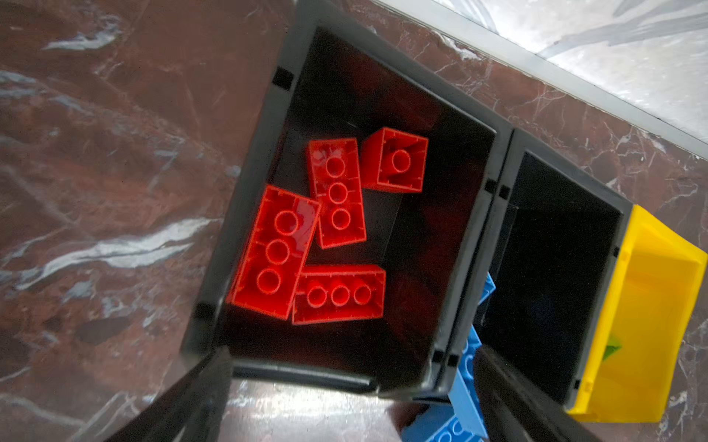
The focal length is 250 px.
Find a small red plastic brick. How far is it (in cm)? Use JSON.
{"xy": [284, 227], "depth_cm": 14.1}
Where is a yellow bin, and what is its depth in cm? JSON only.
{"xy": [628, 395], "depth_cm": 22.3}
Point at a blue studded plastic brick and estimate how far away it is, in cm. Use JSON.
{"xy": [436, 425], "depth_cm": 20.9}
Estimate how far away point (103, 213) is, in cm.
14.5
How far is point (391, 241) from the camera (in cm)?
19.8
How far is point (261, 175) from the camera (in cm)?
9.7
